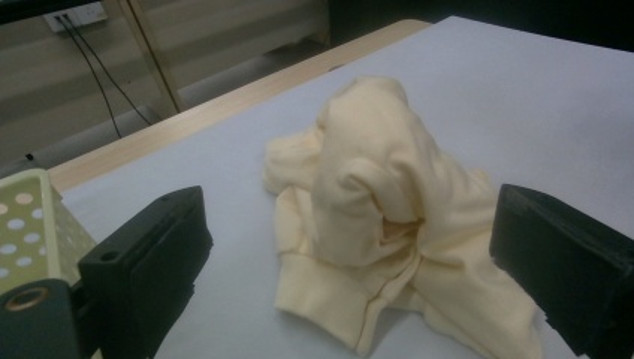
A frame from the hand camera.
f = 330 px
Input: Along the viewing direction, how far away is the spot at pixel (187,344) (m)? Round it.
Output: ~0.21 m
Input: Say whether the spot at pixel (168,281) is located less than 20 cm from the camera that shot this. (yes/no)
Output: yes
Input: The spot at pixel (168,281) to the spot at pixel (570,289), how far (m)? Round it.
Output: ~0.09 m
